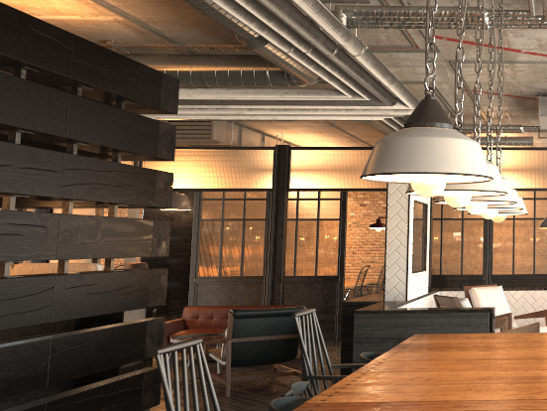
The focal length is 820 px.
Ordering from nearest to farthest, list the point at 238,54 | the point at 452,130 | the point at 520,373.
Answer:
the point at 452,130
the point at 520,373
the point at 238,54

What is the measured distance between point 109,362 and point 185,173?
5983mm

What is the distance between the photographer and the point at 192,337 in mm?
10570

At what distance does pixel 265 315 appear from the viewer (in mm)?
8578

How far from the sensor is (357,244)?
1663 cm

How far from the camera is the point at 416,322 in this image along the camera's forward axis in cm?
725

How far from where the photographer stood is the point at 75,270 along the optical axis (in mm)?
7228

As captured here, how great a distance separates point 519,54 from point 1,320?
4280mm

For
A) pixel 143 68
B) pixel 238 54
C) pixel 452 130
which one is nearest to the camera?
pixel 452 130

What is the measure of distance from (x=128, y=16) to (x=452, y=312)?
342 centimetres

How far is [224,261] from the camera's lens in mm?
13430

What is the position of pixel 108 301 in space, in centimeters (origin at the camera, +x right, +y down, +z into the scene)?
(-105, 65, 672)

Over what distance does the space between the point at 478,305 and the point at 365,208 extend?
23.8 ft

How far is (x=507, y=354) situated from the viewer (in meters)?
4.36

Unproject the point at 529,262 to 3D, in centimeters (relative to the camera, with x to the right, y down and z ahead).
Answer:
(360, 91, 1199)

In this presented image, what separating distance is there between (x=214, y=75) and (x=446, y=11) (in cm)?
282

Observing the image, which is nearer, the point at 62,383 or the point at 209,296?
the point at 62,383

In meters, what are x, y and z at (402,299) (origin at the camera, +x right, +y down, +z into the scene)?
(1.23, 0.95, 8.48)

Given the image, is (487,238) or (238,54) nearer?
(238,54)

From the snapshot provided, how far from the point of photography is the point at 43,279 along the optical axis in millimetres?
6008

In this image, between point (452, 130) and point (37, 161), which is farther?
point (37, 161)

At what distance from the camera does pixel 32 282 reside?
5908 mm

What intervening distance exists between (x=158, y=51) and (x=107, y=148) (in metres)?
1.77
